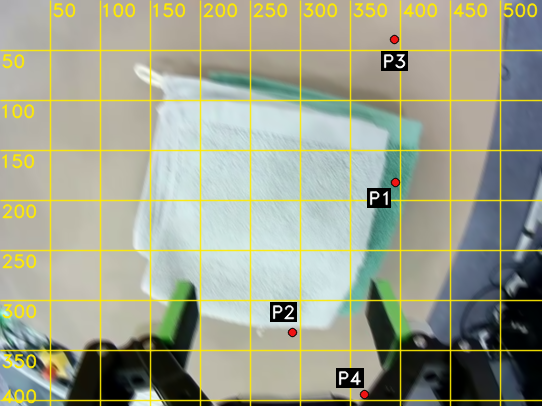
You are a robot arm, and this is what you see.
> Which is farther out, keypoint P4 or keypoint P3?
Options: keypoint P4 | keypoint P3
keypoint P4
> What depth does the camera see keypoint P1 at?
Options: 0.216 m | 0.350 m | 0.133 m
0.216 m
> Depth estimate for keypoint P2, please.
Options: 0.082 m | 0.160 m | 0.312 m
0.312 m
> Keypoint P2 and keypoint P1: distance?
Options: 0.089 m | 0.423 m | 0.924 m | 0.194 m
0.194 m
